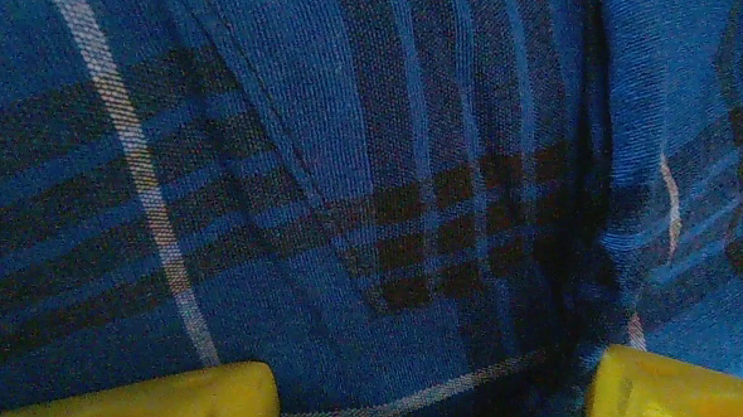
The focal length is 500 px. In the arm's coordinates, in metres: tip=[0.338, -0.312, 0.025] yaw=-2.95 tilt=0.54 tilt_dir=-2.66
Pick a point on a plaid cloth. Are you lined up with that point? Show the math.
Plaid cloth: at (409, 163)
Where the gripper would land: (411, 371)
Offset right in the image ≈ 0.000 m
Offset up in the image ≈ 0.041 m
Image right, in the arm's axes = (cos(yaw), sin(yaw)) = (cos(-2.95), sin(-2.95)) = (-0.982, -0.190)
Image up, in the arm's axes = (-sin(yaw), cos(yaw)) = (0.190, -0.982)
Move = offset right × image right + offset up × image up = 0.000 × (-0.982, -0.190) + 0.041 × (0.190, -0.982) = (0.008, -0.040) m
Goal = tip + move = (0.338, -0.312) + (0.008, -0.040) = (0.346, -0.352) m
Distance to move = √(0.008² + (-0.040)²) = 0.041 m
Lined up (within 0.02 m)? 0.041 ≥ 0.02, so no
